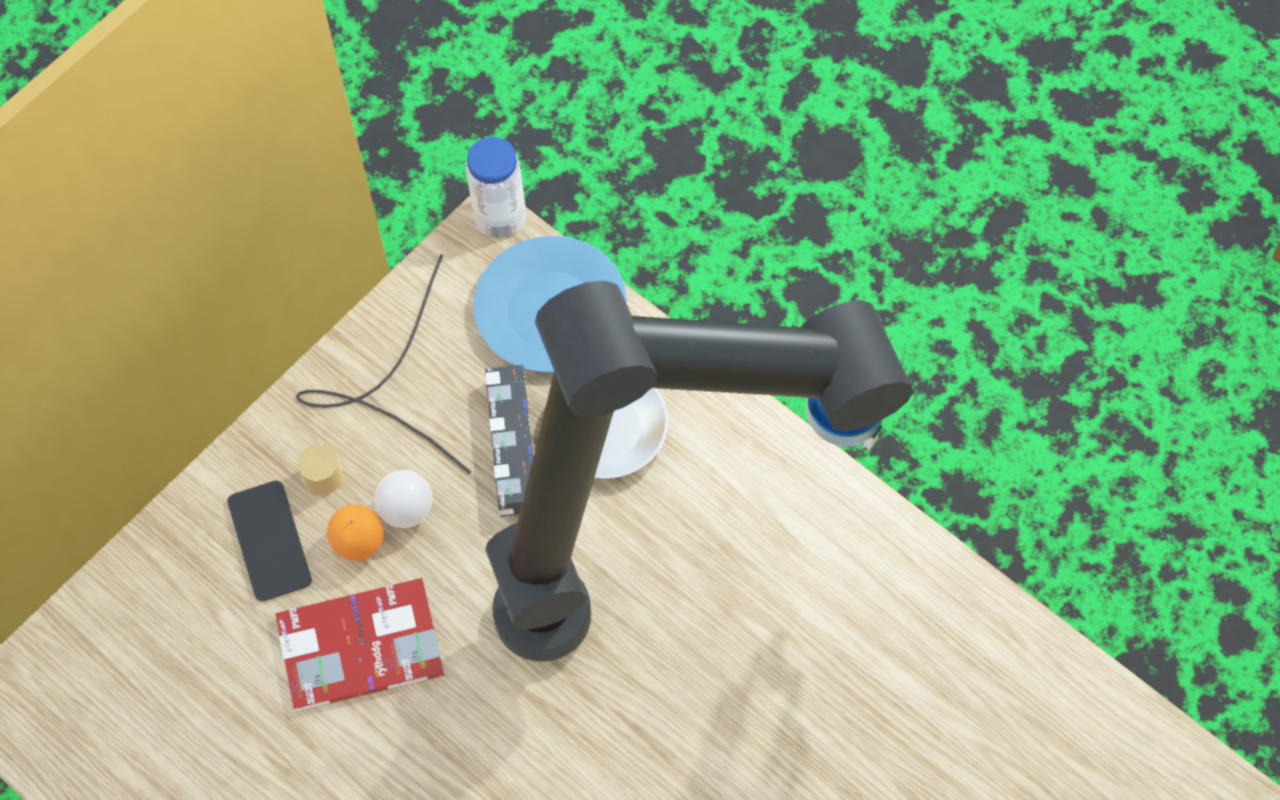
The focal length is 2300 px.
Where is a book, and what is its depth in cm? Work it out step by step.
Location: (359, 644)
Opposite edges: (285, 662), (433, 626)
Span in pixels = sqrt((433 - 285)^2 + (662 - 626)^2) = 152 px
Physical span ≈ 17.6 cm
Distance from the camera = focal length * physical span / span in pixels = 2300 * 17.6 / 152 = 266.3 cm
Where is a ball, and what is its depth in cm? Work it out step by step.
Location: (403, 499)
Opposite edges: (403, 470), (403, 527)
Span in pixels = 527 - 470 = 57 px
Physical span ≈ 6.7 cm
Distance from the camera = focal length * physical span / span in pixels = 2300 * 6.7 / 57 = 270.4 cm
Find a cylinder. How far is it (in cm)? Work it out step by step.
Location: (320, 469)
Opposite edges: (312, 445), (328, 493)
Span in pixels = sqrt((328 - 312)^2 + (493 - 445)^2) = 51 px
Physical span ≈ 6.1 cm
Distance from the camera = focal length * physical span / span in pixels = 2300 * 6.1 / 51 = 275.1 cm
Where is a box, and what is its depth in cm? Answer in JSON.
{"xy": [509, 435], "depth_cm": 276.2}
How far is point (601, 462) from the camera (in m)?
2.778
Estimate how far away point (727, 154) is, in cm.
375.6
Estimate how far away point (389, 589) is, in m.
2.707
